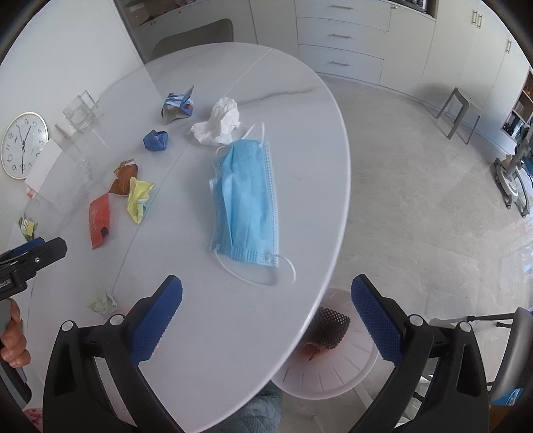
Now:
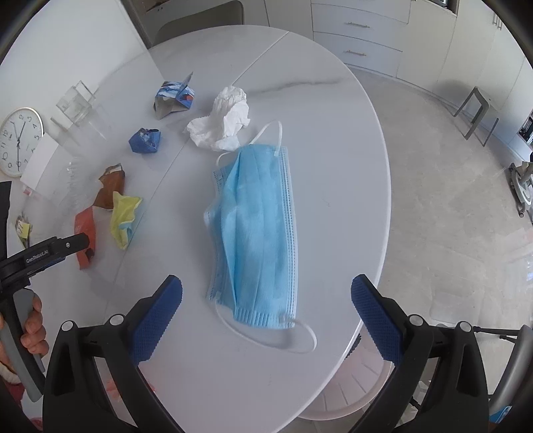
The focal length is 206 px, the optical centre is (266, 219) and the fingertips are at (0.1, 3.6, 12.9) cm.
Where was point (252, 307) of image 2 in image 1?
[244, 246]
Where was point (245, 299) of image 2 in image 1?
[239, 239]
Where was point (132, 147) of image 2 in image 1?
[145, 145]
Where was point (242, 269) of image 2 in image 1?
[236, 217]
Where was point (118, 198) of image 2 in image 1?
[135, 182]
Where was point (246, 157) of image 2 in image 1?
[238, 146]
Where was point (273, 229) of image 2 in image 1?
[258, 192]
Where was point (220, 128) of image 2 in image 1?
[217, 129]
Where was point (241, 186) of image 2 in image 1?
[234, 164]
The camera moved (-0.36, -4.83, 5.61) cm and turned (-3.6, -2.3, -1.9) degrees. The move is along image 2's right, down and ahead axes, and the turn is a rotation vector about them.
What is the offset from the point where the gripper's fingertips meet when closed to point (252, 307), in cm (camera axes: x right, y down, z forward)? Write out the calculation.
Match in image 1: (244, 246)
Lens distortion: too large to triangulate
Depth by eye ≈ 13.2 cm
Right of the camera ≈ -0.9 cm
Down from the camera ≈ 6.1 cm
Offset = (right, down, depth) − fingertips = (-0.9, 6.1, 13.2) − (0.1, 3.6, 12.9) = (-1.0, 2.5, 0.3) cm
Between the fingers? no
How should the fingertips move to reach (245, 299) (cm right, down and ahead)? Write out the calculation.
Match in image 1: (239, 239)
Lens distortion: small
With the camera's turn undone = (239, 239) rotated by (3.6, 2.3, 1.9) degrees = (247, 225)
Shift in y = 225 − 299 = -74 px
Pixels from centre = 225 − 219 = 6 px
Depth = (focal length × move down − pixels from centre × move ahead) ÷ shift = (206 × (-4.83) − 6 × 5.61) ÷ (-74) = (-994.98 − 33.66) ÷ (-74) = -1028.64 ÷ (-74) = 13.9 cm
Right of the camera ≈ -1.5 cm
Down from the camera ≈ 5.7 cm
Offset = (right, down, depth) − fingertips = (-1.5, 5.7, 13.9) − (0.1, 3.6, 12.9) = (-1.6, 2.1, 1.0) cm
Between the fingers? no
